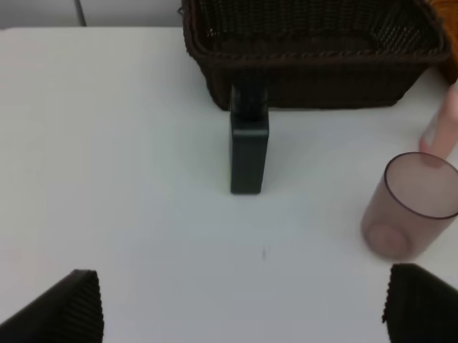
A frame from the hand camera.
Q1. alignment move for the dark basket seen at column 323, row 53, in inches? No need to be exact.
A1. Right: 4 inches, then up: 0 inches.

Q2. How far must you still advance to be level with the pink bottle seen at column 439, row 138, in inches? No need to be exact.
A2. 14 inches.

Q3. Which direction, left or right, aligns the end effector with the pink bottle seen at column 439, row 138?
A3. Right.

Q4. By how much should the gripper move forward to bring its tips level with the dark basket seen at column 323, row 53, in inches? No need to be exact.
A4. 15 inches.

